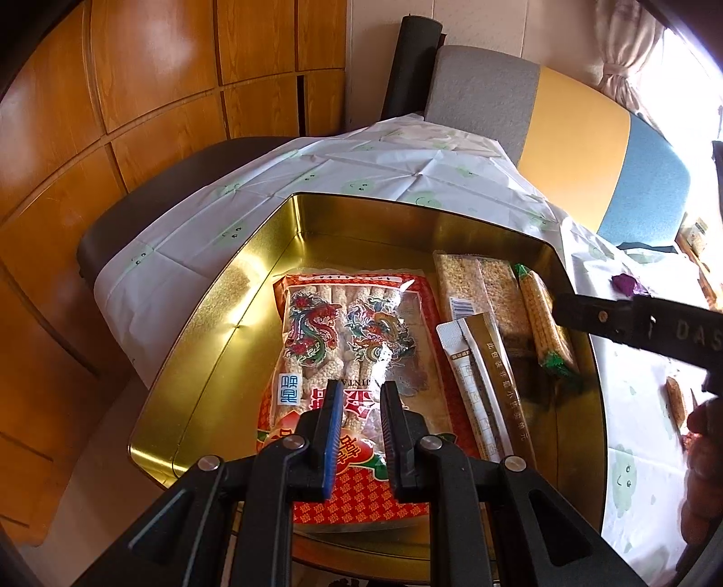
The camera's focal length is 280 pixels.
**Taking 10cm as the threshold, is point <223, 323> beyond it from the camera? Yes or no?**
Yes.

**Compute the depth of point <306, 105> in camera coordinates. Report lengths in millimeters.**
Approx. 908mm.

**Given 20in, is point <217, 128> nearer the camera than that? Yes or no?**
No.

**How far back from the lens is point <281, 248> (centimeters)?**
Approx. 27.0cm.

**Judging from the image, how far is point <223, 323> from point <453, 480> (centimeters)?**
Approx. 19.5cm.

